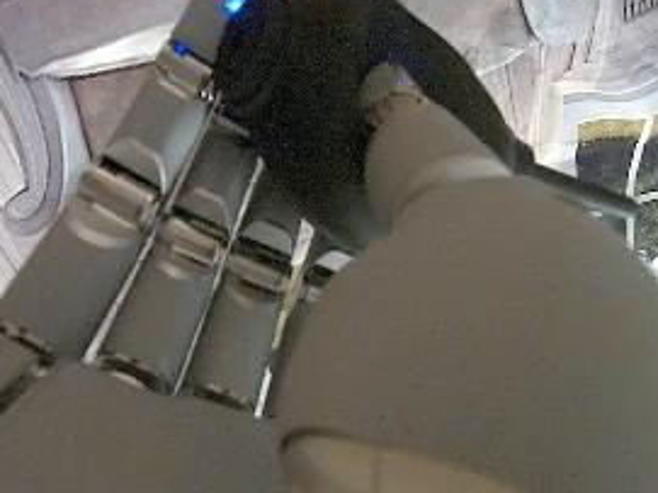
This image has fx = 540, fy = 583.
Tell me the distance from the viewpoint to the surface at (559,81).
72.1 cm
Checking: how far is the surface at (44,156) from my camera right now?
45.0 cm
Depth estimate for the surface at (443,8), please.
61.5 cm
